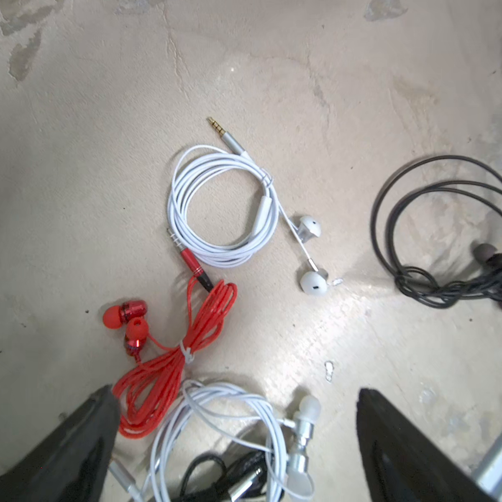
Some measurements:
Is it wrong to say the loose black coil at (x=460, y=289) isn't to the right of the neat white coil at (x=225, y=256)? Yes.
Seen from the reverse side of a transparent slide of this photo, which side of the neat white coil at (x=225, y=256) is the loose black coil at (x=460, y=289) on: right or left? Left.
